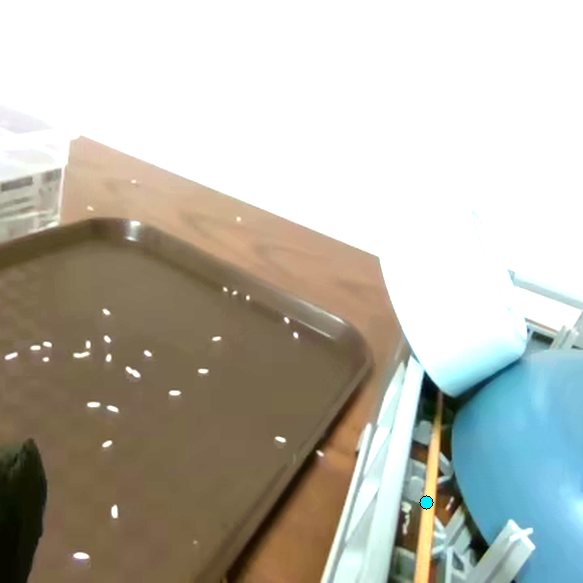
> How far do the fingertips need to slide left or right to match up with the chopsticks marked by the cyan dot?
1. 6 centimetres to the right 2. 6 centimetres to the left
1
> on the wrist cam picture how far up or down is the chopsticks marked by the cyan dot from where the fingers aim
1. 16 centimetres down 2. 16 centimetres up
1
